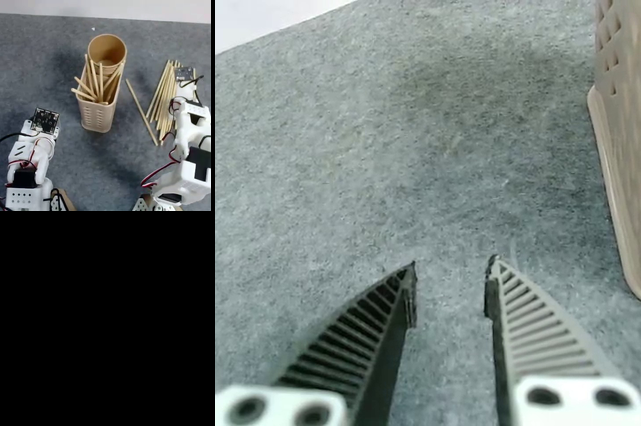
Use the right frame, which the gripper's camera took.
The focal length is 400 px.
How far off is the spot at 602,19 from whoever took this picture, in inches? About 7.1in from the camera.
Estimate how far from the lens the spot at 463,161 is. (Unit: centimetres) Around 23.9cm.
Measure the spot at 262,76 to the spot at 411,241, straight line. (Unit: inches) It comes to 9.8in.
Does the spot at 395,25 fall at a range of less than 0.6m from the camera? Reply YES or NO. YES
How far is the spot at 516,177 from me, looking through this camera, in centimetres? It's roughly 22.1cm from the lens.
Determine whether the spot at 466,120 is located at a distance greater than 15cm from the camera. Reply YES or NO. YES
